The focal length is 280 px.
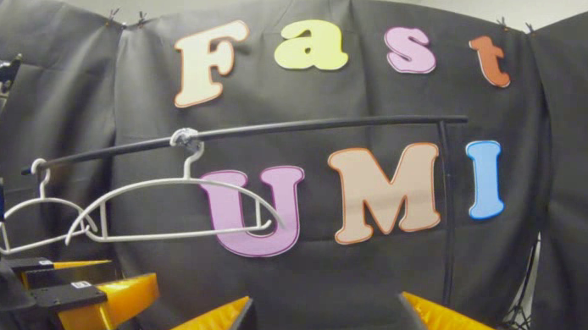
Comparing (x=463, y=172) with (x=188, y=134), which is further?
(x=463, y=172)

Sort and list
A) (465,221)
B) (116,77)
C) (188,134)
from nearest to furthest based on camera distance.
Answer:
(188,134) < (465,221) < (116,77)

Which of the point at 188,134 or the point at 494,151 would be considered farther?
the point at 494,151

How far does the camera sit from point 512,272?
0.720 meters

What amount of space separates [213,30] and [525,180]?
1.321 m

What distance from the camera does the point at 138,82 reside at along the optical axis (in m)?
0.812

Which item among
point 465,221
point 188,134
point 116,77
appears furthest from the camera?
point 116,77

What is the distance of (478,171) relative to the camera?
0.736m

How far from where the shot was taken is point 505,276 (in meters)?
0.715

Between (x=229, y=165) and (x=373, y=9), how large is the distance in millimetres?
859

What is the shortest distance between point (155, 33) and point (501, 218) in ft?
5.014

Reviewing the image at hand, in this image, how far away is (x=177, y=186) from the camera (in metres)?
0.770

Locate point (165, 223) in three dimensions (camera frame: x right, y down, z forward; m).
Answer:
(-0.397, 0.193, 0.746)

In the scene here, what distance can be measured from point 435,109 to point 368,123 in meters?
0.479

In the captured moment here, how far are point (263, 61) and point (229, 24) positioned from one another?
0.260 m

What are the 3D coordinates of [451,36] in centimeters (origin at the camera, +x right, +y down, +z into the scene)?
(60.6, -61.2, 84.2)

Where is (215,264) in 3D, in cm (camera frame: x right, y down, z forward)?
(-24.2, 33.0, 73.9)

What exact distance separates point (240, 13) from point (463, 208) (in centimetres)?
113.7

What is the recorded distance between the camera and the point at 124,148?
15.87 inches

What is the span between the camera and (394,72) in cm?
82.0

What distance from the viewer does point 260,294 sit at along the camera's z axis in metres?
0.724

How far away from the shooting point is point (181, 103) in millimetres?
824
